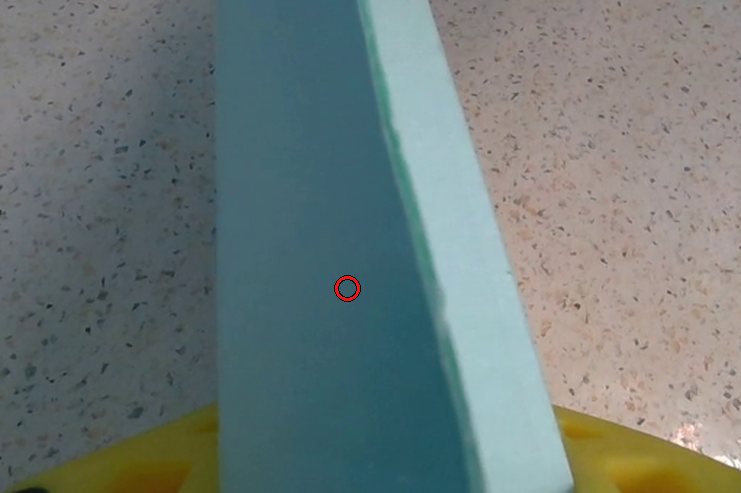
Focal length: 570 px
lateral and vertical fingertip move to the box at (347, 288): left 6 millimeters and up 37 millimeters
